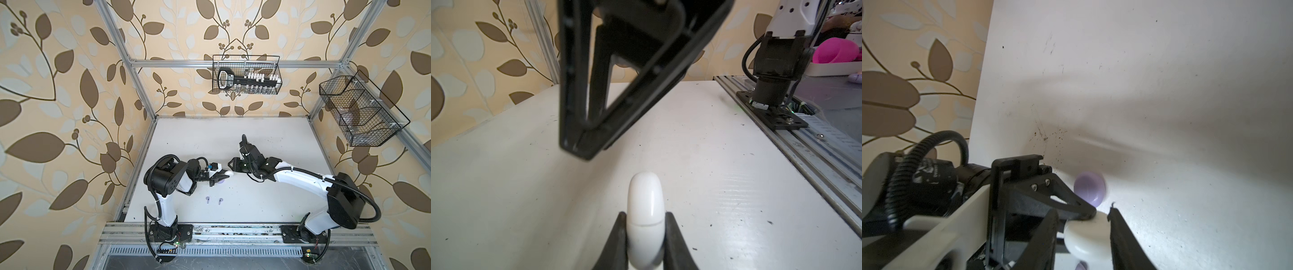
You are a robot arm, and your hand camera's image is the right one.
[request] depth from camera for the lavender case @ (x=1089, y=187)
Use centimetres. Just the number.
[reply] 21.3
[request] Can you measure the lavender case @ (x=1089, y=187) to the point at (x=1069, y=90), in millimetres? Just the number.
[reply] 162
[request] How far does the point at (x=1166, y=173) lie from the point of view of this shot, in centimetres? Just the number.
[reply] 18.2
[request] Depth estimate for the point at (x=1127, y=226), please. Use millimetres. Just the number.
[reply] 74
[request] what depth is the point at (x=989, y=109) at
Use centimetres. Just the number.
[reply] 43.4
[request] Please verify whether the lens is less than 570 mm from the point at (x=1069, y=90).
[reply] Yep.
